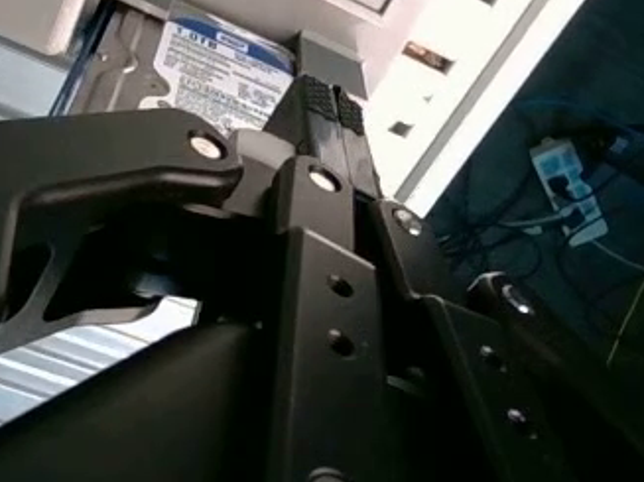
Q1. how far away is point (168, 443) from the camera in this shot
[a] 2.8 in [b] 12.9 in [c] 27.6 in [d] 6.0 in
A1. a

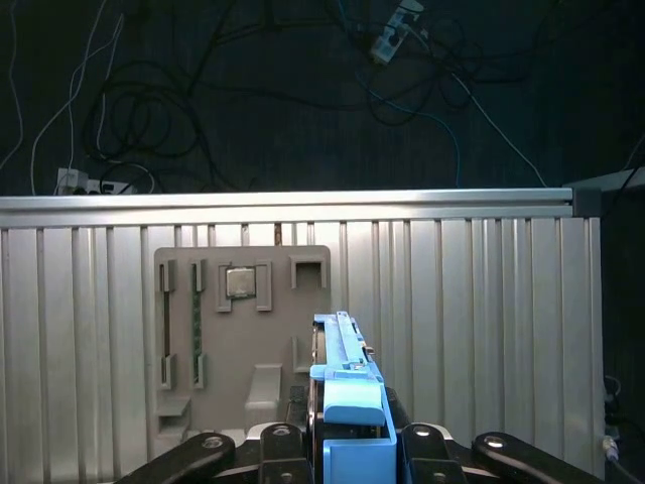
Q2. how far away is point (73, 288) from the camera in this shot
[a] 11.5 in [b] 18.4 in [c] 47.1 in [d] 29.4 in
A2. b

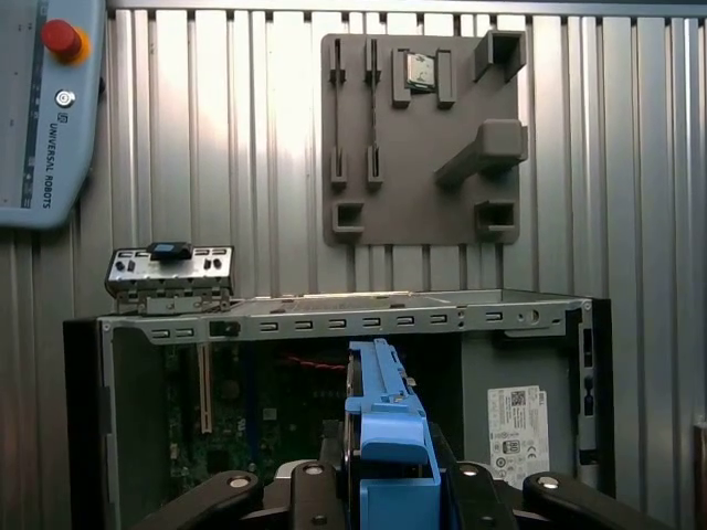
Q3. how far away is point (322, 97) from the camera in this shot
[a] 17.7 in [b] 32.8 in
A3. a

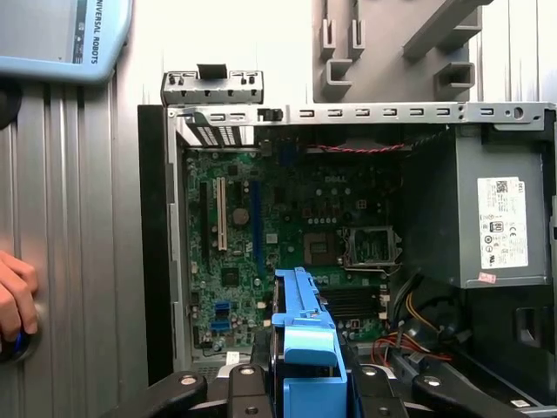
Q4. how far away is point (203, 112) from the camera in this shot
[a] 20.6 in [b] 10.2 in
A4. b

